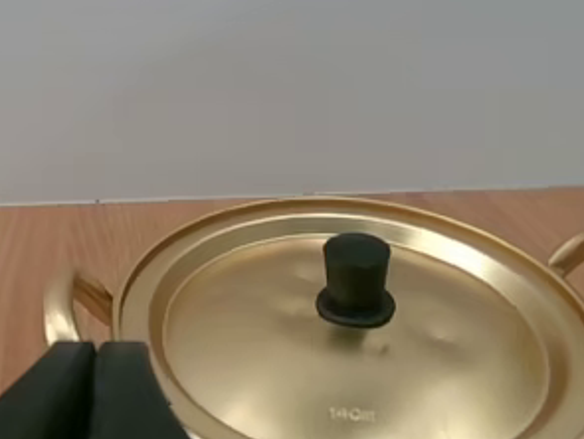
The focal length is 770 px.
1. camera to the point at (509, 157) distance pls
About 536 millimetres.
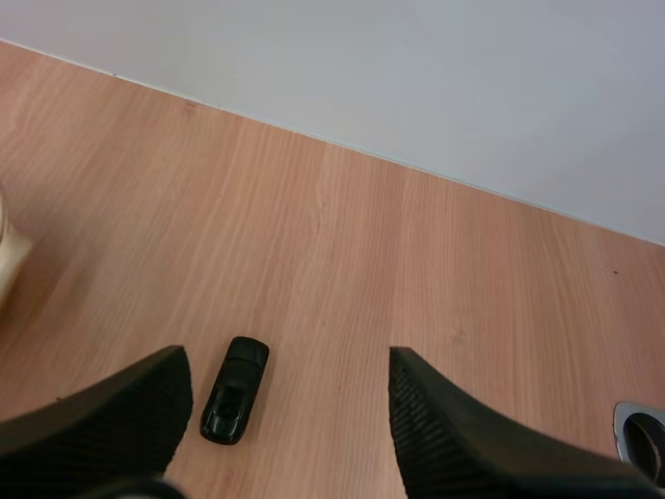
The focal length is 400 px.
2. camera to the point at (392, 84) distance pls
About 328 millimetres.
